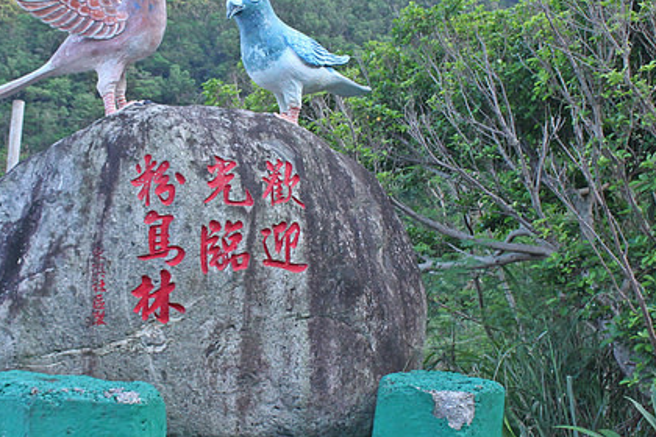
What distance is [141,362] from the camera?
3.32 meters

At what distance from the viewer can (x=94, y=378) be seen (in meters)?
3.18

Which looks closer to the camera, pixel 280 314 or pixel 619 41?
pixel 280 314

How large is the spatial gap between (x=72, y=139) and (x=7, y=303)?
0.71 metres

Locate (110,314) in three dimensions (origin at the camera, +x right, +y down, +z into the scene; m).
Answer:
(-0.83, 0.37, 3.30)

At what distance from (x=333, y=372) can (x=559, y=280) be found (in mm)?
2287

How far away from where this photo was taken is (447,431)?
3257 millimetres

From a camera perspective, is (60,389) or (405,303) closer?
(60,389)

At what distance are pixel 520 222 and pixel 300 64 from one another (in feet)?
7.30

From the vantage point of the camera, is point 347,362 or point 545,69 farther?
point 545,69

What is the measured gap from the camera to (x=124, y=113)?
11.6ft

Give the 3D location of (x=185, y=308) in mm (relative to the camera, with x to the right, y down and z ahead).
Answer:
(-557, 350, 3384)

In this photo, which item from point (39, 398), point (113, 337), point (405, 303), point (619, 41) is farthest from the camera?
point (619, 41)

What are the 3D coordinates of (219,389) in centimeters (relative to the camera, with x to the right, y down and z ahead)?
(-42, 67, 340)

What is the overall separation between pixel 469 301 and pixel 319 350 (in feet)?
11.7

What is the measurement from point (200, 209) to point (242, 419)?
842mm

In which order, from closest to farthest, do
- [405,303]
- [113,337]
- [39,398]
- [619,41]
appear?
[39,398]
[113,337]
[405,303]
[619,41]

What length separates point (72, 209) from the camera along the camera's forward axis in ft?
11.1

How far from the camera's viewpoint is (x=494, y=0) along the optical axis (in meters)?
5.74

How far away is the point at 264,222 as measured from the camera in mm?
3549

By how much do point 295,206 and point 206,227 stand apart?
0.40m

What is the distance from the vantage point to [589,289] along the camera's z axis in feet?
16.8

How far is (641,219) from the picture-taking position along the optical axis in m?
4.72
